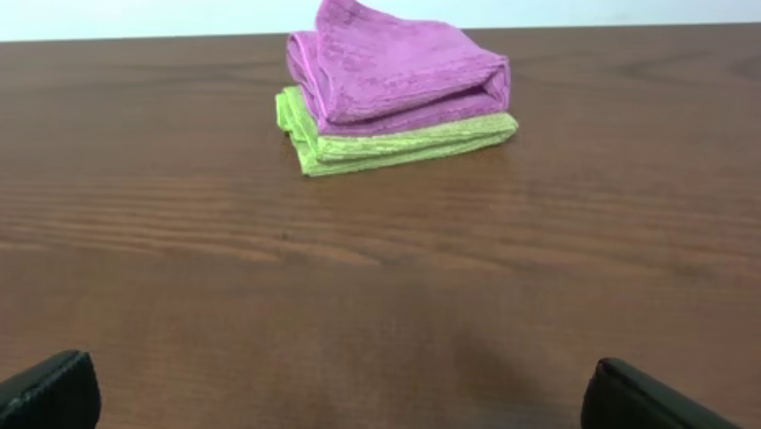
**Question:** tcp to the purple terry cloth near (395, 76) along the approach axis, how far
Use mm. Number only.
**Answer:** 296

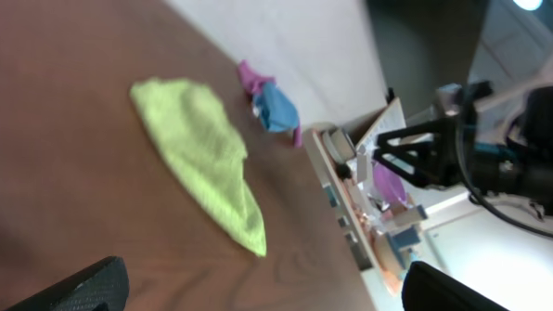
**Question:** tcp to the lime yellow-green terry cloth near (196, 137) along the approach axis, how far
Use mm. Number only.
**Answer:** 328

